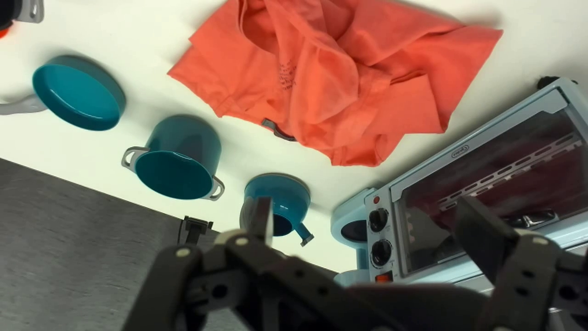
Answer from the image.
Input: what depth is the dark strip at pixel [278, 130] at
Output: It's about 50.9 cm away.
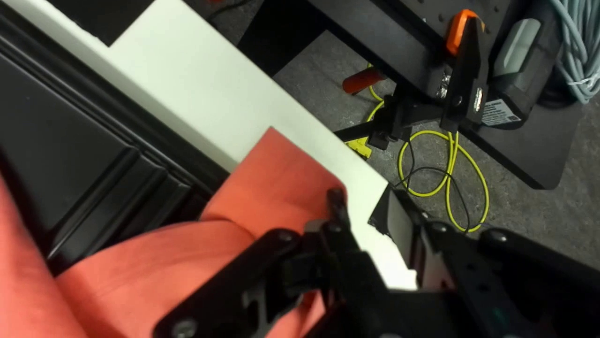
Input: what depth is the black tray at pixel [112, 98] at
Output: It's about 15.6 cm away.
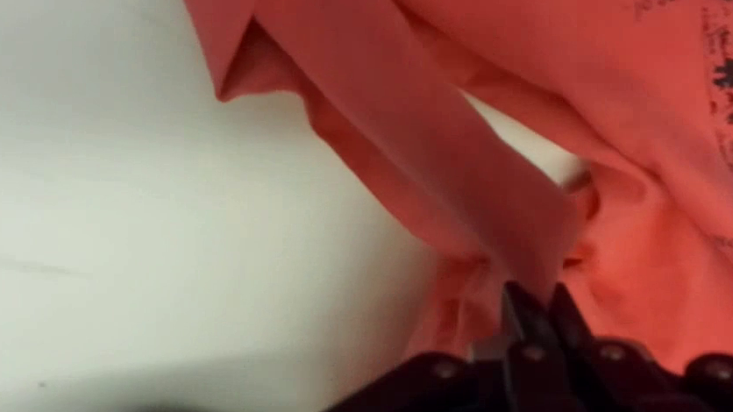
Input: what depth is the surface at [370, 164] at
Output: It's about 23.5 cm away.
